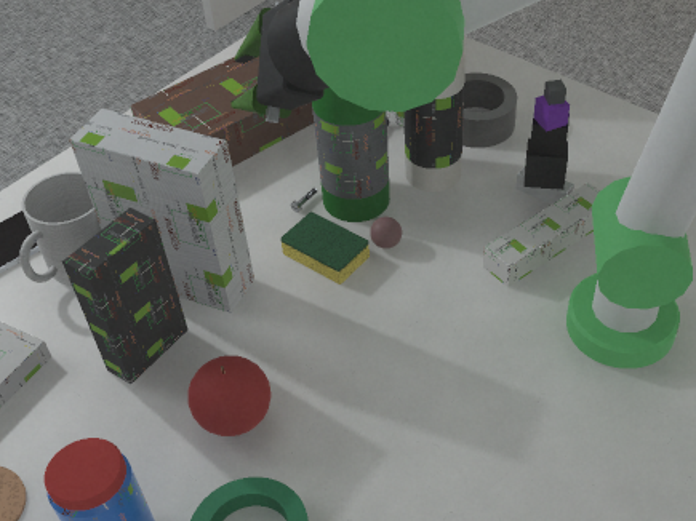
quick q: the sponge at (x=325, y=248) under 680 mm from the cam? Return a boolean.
false
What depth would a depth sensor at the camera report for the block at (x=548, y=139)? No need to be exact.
1136 mm
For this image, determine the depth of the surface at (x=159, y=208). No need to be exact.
1024 mm
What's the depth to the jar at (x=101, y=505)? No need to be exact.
813 mm
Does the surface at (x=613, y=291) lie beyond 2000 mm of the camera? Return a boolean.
false
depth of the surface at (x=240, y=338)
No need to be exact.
1082 mm
